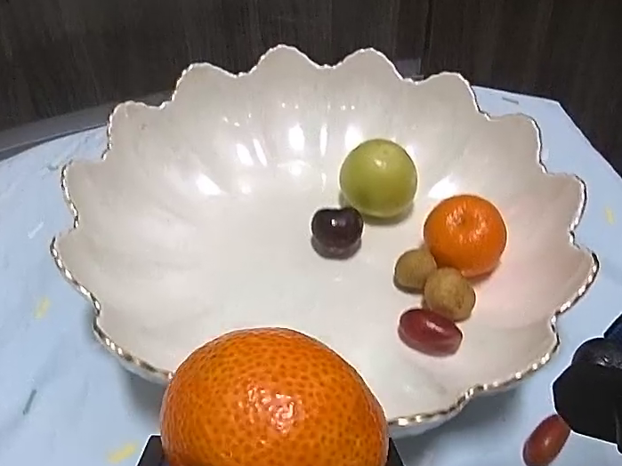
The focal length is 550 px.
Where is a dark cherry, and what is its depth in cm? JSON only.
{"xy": [336, 231], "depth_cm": 30.6}
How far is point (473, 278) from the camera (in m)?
0.299
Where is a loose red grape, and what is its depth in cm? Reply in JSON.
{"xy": [545, 440], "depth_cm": 23.3}
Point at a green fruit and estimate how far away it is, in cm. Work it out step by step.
Position in the image: (376, 178)
Endpoints: (378, 138), (378, 222)
Span in pixels = 222 - 138 = 84 px
Actual span ≈ 5.2 cm
Distance from the camera = focal length · actual span / span in pixels = 550 · 5.2 / 84 = 34.0 cm
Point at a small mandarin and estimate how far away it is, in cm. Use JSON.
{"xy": [465, 236], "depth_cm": 28.0}
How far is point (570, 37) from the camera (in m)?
0.578
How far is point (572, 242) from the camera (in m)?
0.250
